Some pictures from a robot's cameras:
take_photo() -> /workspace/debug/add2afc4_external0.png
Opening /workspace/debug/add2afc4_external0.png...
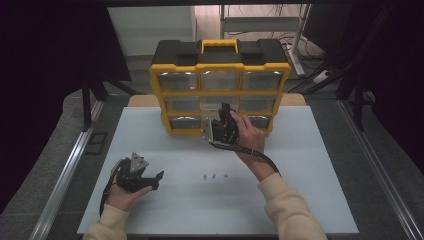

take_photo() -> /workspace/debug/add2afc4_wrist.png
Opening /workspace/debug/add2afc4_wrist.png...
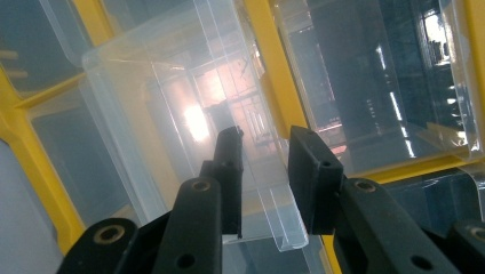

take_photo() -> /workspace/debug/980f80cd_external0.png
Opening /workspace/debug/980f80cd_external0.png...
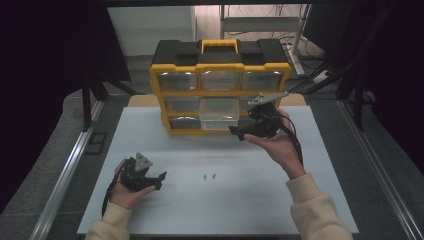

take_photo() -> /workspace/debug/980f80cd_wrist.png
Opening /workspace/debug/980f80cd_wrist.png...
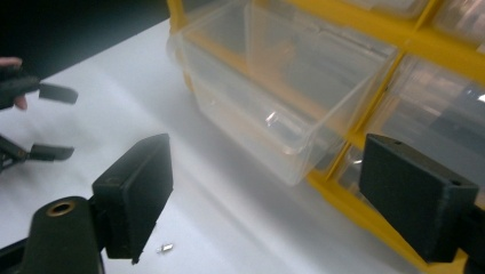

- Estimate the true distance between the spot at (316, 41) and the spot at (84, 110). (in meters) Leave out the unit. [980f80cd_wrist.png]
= 0.37
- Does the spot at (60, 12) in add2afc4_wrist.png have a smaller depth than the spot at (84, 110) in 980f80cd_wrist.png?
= yes
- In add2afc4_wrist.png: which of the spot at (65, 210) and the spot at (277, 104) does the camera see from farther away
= spot at (65, 210)
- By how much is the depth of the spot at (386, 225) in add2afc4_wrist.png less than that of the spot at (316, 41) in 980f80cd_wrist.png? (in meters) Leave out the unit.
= 0.13
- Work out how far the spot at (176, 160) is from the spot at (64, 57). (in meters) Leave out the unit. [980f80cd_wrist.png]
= 0.33
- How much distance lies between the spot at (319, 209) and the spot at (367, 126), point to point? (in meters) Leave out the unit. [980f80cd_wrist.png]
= 0.13
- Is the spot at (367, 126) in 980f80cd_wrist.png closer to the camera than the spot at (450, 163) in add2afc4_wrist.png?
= no
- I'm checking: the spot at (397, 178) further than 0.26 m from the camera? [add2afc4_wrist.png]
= no
